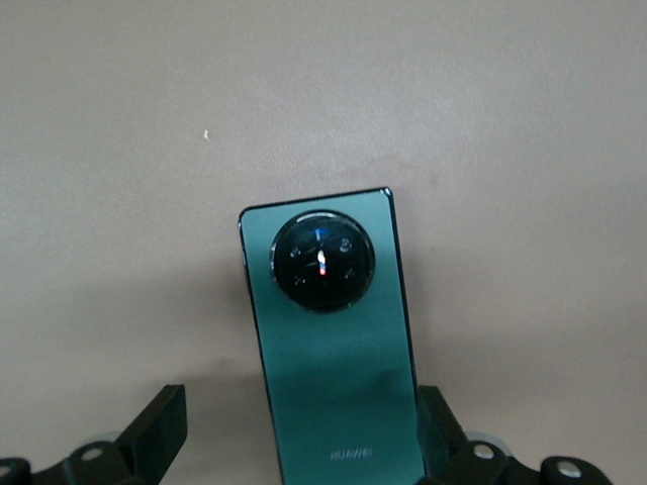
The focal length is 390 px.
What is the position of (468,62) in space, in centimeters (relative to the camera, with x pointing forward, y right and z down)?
(18.0, 6.6, -8.6)

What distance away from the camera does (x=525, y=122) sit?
0.601 feet

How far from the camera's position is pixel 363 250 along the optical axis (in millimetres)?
175

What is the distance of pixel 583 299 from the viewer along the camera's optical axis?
19.0 cm

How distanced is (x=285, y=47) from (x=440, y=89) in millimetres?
74

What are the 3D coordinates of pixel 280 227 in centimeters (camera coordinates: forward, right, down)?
(17.5, -2.1, -0.8)

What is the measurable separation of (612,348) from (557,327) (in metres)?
0.03

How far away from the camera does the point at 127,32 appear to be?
0.579ft

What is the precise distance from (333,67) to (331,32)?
0.01 metres

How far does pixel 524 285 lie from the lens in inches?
7.45

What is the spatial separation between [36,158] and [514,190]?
0.737ft

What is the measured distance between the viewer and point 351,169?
0.606 feet

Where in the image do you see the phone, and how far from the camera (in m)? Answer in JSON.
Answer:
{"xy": [330, 333], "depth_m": 0.180}

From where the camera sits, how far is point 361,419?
18.3 centimetres

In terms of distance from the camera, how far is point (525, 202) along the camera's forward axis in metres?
0.19
